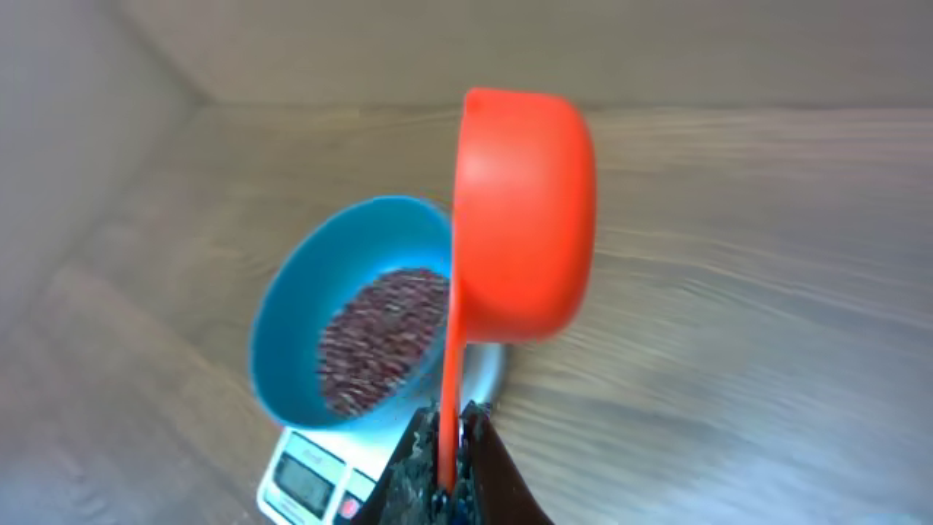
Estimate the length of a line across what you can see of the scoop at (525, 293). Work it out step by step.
Real span ≈ 2.6 cm
Opposite edges: (450, 288), (581, 297)
Span in the image = sqrt((581 - 450)^2 + (297 - 288)^2) = 131 px
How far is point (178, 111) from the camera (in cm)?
91.1
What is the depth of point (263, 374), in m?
0.32
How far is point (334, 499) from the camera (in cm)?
33.3
